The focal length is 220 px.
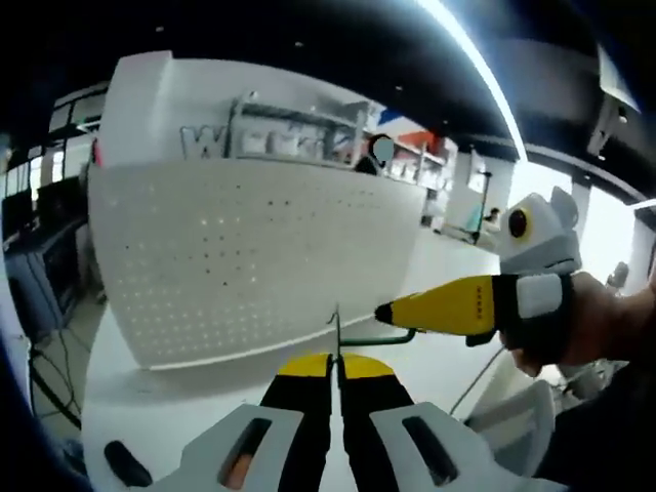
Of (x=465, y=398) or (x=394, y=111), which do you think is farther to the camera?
(x=394, y=111)

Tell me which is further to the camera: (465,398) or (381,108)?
(381,108)

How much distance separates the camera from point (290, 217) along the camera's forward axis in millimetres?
349

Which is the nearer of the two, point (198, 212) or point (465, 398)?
point (198, 212)

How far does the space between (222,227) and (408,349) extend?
0.481m

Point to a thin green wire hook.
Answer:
(375,339)

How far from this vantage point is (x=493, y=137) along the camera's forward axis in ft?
10.718

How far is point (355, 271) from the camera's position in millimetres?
484

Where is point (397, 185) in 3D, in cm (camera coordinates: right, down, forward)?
(14.9, -14.9, 46.7)

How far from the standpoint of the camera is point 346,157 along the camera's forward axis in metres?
2.738

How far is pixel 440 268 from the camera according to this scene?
3.403 feet

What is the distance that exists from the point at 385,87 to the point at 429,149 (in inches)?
74.58

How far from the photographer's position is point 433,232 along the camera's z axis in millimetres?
1920

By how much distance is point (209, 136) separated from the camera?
80.31 inches

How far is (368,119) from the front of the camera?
2583 mm

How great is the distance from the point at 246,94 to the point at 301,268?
7.031 feet

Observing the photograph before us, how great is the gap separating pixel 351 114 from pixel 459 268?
8.689 feet

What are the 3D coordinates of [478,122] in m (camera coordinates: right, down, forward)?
(2.798, -2.444, 2.925)
